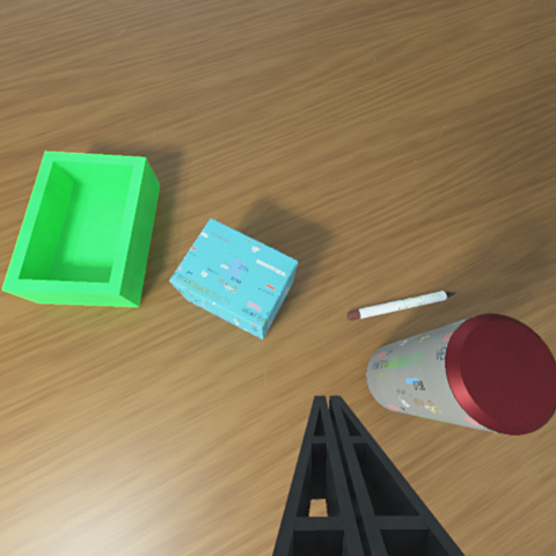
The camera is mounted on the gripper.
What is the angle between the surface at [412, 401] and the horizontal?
90 degrees
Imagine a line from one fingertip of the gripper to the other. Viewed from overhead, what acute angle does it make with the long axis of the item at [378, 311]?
12 degrees
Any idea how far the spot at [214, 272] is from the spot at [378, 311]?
14.1 cm
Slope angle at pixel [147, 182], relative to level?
90 degrees
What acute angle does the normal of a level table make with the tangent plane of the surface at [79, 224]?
90 degrees
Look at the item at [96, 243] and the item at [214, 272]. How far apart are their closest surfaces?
4.0 cm
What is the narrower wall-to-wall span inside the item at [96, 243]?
6.5 cm
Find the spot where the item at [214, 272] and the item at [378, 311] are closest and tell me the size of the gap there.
5.4 cm
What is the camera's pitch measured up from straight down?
18 degrees
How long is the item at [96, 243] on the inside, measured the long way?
10.3 cm
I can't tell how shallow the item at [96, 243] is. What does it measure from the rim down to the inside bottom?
3.1 cm
